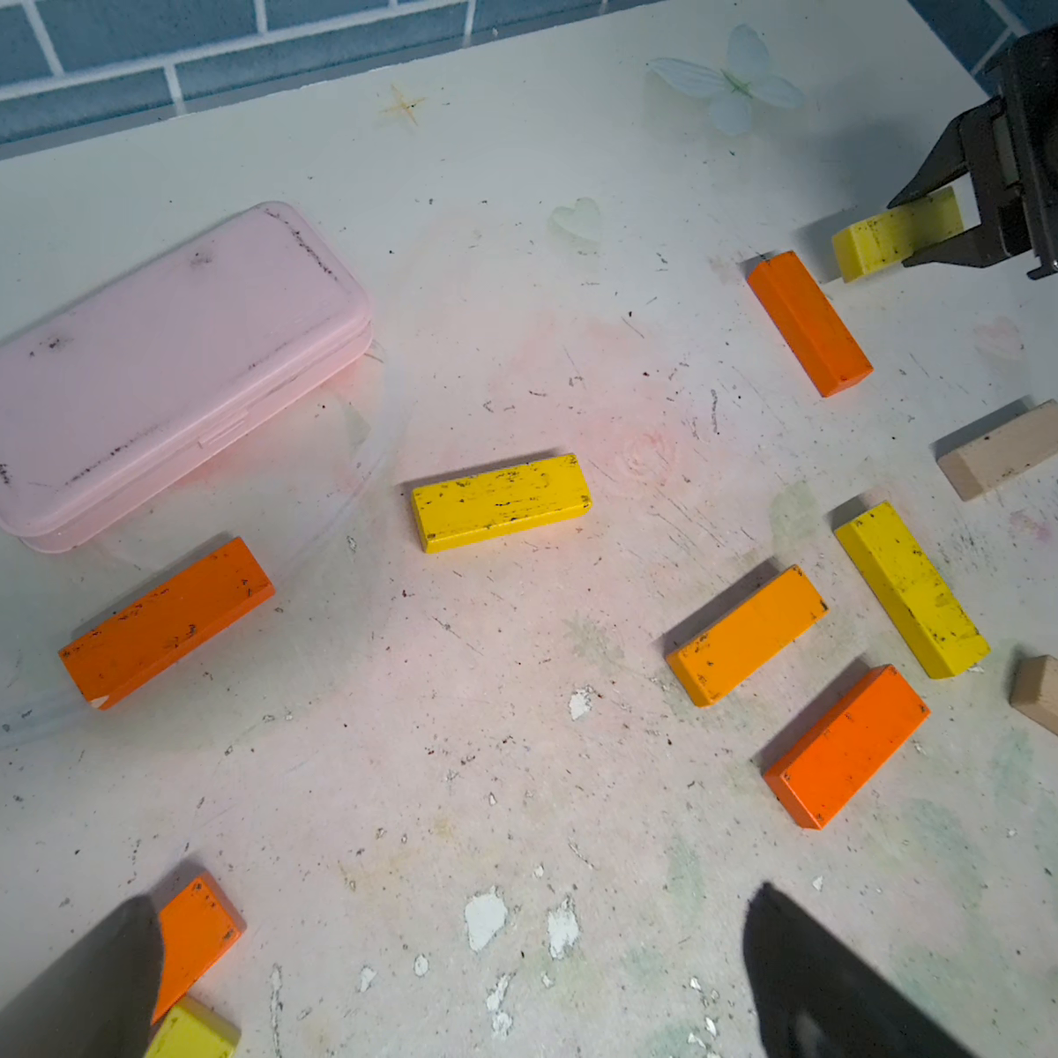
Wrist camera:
Not the length, the width: how wide is the yellow block near (908, 585) in mm? No need to be exact.
34 millimeters
